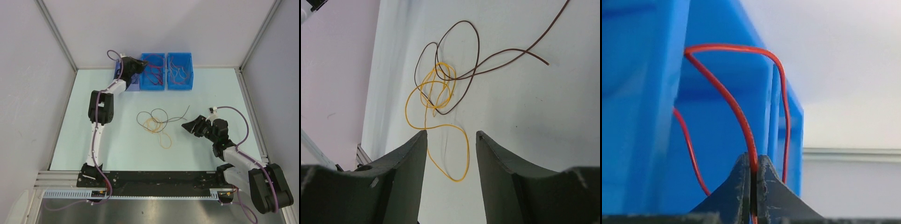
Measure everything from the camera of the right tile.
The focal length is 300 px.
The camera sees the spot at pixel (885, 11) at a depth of 20.6 cm.
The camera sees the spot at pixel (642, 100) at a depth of 12.6 cm.
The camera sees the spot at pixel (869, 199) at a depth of 72.8 cm.
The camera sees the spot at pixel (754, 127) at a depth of 25.9 cm.
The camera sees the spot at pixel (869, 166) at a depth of 74.9 cm.
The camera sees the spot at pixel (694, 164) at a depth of 25.9 cm.
